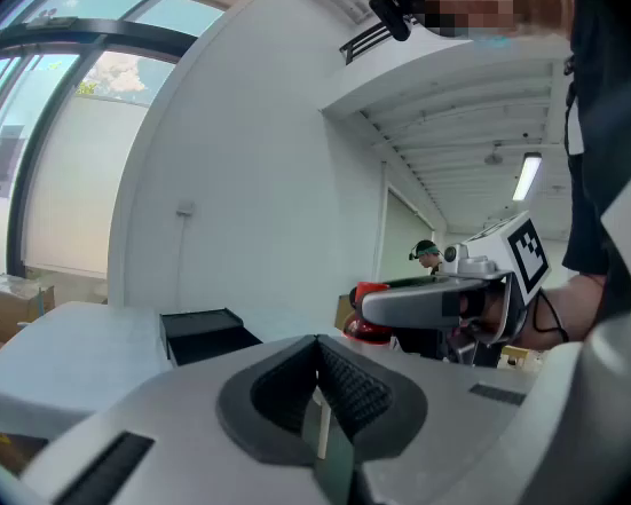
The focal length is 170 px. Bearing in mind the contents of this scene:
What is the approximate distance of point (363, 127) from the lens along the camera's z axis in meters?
1.624

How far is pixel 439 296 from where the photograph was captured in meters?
0.117

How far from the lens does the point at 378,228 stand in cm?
210.2

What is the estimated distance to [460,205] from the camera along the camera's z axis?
3.118m

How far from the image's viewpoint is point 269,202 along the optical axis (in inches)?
44.01

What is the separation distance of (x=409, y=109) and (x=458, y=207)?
3044 millimetres

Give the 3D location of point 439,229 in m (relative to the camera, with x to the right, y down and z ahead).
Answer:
(3.553, -0.656, 4.364)

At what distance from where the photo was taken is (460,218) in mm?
3811

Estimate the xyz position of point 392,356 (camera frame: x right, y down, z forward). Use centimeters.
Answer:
(4.1, 5.5, 8.0)

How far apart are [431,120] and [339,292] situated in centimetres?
210.3

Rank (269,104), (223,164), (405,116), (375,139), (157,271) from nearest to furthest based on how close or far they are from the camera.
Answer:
(157,271) < (223,164) < (269,104) < (405,116) < (375,139)

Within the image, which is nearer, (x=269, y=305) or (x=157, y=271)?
(x=157, y=271)

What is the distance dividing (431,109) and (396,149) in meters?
0.820

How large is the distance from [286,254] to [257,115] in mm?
1028

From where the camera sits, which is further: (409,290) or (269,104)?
(269,104)

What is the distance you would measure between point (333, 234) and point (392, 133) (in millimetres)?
1526

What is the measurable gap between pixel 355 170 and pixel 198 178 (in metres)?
1.494

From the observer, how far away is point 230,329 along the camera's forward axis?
48.9 cm

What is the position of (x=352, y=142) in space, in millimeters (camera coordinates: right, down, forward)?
(402, -1193, 1673)

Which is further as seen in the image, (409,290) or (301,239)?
(301,239)

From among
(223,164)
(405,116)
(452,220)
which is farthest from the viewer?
(452,220)

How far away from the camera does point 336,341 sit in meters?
0.104

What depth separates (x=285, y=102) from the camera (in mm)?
1108
